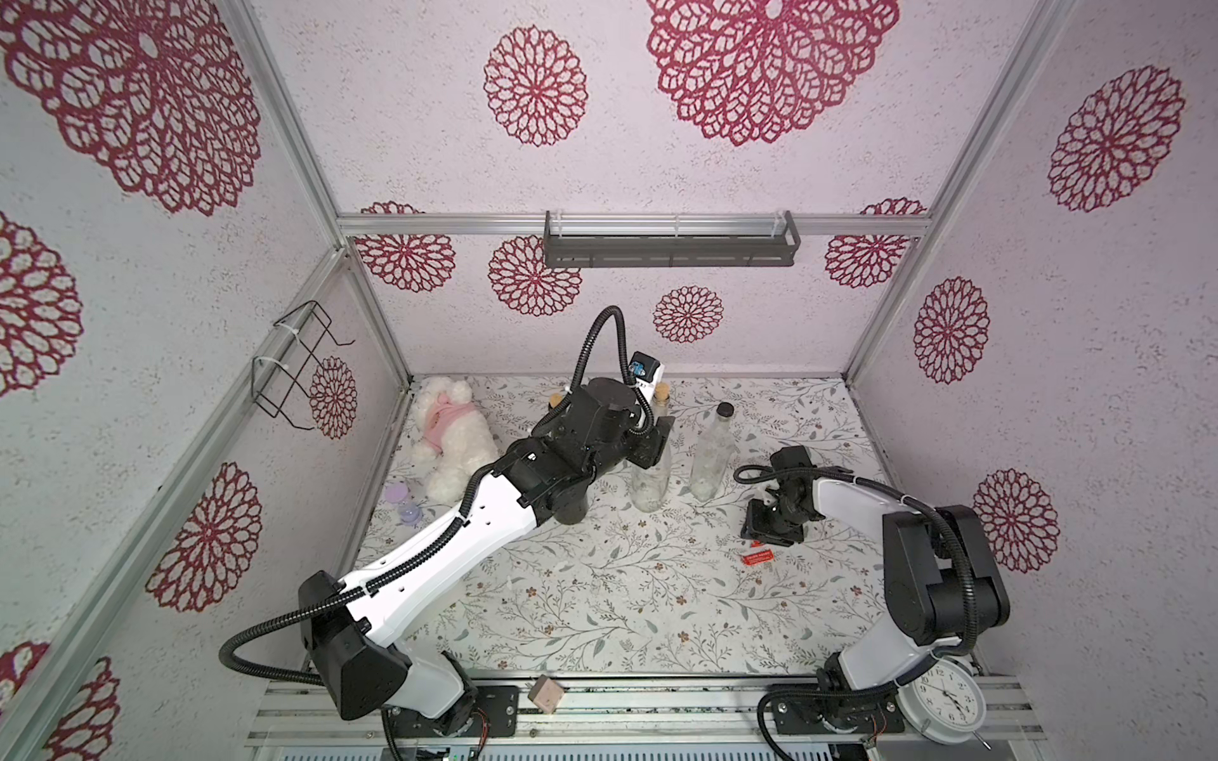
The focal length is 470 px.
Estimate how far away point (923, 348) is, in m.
1.015
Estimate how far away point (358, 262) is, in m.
1.006
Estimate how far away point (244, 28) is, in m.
0.701
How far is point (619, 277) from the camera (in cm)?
106.6
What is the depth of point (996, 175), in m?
0.820
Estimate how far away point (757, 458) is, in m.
1.080
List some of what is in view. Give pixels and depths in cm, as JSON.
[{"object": "small wooden block", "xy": [547, 694], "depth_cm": 75.4}]
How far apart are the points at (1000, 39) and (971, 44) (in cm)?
4.5
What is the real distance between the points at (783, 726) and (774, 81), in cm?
103.7
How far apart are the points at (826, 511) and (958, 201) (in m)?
0.690
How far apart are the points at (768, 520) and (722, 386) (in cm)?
46.6
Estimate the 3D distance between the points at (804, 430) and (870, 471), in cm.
16.6
